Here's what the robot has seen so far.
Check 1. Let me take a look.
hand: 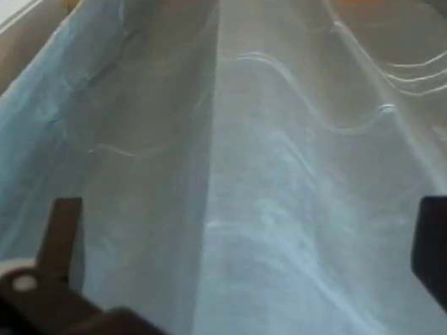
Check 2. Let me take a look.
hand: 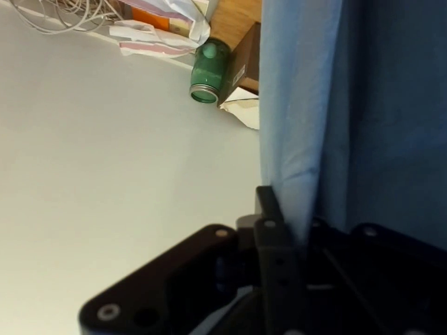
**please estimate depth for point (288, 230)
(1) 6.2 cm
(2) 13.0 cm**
(2)

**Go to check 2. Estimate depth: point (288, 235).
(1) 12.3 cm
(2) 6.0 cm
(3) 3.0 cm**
(1)

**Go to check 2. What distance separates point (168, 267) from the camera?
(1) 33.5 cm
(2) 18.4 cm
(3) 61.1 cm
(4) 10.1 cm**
(4)

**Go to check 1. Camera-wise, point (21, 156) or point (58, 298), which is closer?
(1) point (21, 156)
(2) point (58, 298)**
(2)

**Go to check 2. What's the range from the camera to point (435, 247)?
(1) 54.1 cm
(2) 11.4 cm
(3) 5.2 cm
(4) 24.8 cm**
(2)

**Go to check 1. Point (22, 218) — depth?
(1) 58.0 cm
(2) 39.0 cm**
(2)

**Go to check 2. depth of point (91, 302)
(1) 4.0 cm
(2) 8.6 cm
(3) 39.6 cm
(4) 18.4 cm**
(2)

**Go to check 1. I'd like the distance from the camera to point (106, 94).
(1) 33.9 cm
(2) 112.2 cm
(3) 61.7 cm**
(3)

